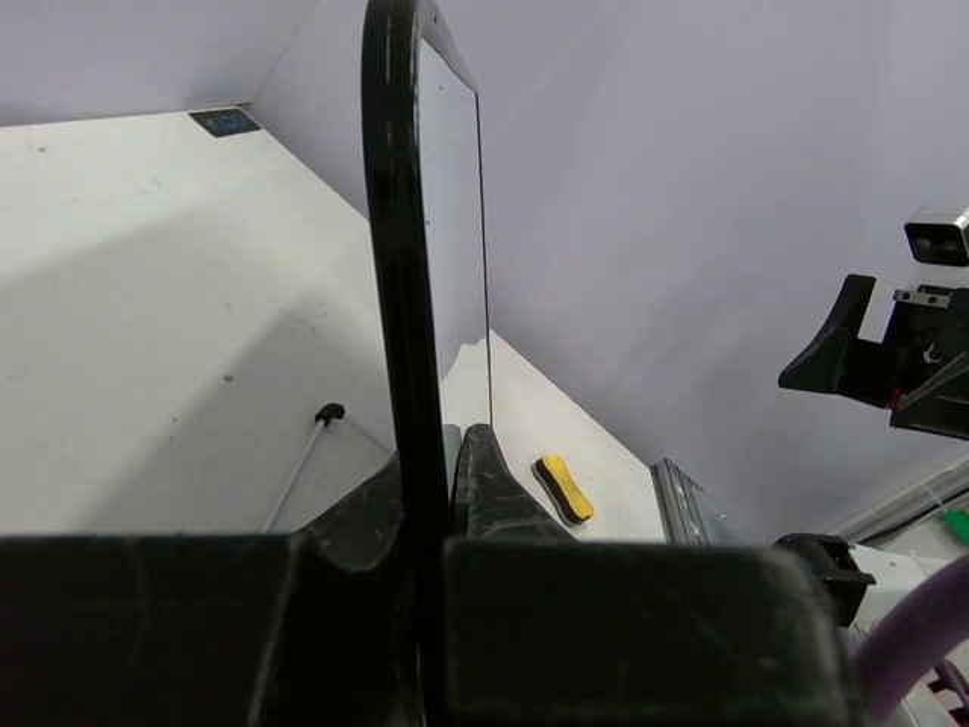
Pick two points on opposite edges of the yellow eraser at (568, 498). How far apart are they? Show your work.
Physical size: about 7.0 cm
Edge pixels: (543, 458), (583, 521)
Size in pixels = sqrt((583 - 543)^2 + (521 - 458)^2) = 75 px
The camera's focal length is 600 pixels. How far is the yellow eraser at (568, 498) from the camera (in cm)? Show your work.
Distance from the camera = focal length * physical size / size in pixels = 600 * 7.0 / 75 = 56.0 cm
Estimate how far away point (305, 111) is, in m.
0.724
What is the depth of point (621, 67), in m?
0.667
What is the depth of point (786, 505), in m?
0.905
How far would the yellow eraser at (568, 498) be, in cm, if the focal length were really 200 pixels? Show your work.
Distance from the camera = focal length * physical size / size in pixels = 200 * 7.0 / 75 = 18.7 cm
